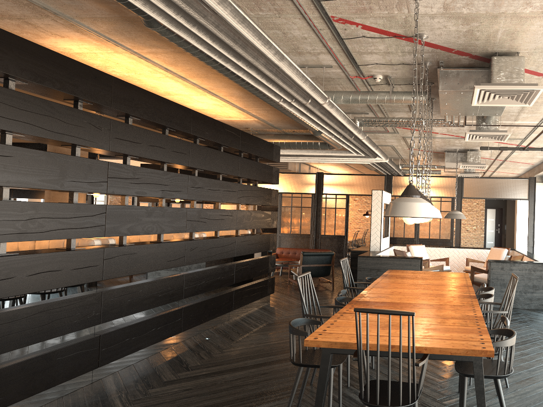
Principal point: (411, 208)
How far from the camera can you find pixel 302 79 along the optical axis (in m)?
3.81

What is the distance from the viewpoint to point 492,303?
4489 millimetres

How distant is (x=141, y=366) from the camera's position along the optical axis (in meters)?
4.36

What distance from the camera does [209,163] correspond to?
5.58 m

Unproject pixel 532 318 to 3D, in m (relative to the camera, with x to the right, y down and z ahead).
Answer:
(1.95, 1.77, 7.07)

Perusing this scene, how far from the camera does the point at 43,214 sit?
10.9 feet

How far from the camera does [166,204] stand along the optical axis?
8.79 meters

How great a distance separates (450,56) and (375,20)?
3.20ft

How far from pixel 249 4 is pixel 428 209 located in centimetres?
204

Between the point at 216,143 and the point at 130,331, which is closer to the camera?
the point at 130,331

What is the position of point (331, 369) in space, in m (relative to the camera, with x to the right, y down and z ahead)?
(-0.58, 1.18, 3.22)

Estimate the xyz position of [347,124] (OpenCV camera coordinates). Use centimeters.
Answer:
(-81, -105, 559)

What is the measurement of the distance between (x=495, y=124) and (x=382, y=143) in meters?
3.75

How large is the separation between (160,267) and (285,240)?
8.99m

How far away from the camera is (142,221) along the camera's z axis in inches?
174

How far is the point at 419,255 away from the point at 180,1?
851 centimetres

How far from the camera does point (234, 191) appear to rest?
625cm

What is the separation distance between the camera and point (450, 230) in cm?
1316

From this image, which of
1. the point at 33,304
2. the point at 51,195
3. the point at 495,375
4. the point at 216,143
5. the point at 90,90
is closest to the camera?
the point at 495,375

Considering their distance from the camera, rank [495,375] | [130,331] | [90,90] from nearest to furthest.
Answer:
1. [495,375]
2. [90,90]
3. [130,331]

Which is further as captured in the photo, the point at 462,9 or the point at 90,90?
the point at 90,90

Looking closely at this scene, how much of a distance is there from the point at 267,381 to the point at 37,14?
3625mm

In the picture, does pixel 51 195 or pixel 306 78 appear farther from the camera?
pixel 51 195
